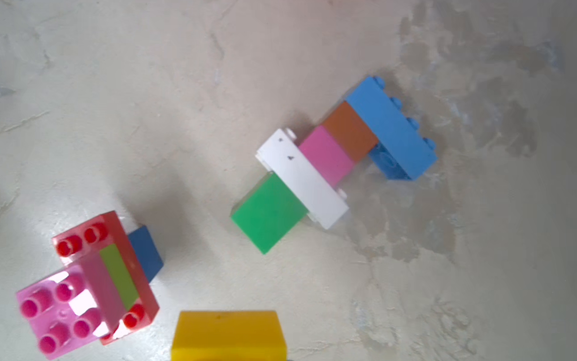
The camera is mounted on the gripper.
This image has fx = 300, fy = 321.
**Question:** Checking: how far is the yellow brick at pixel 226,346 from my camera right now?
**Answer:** The z-distance from the camera to the yellow brick at pixel 226,346 is 0.075 m.

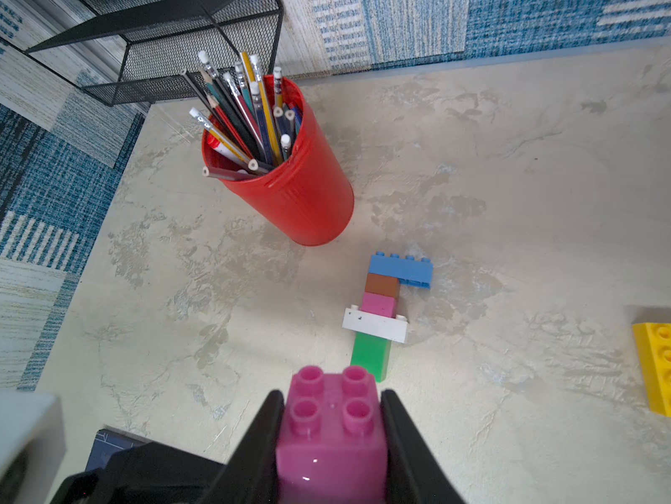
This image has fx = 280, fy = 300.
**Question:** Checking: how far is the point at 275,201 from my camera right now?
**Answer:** The z-distance from the camera to the point at 275,201 is 0.263 m.

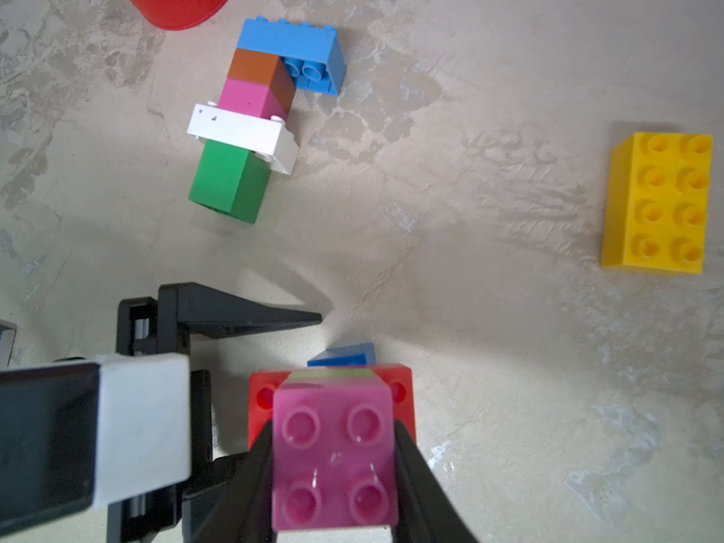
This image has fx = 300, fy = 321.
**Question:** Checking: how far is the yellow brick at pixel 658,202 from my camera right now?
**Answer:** The z-distance from the camera to the yellow brick at pixel 658,202 is 0.164 m.

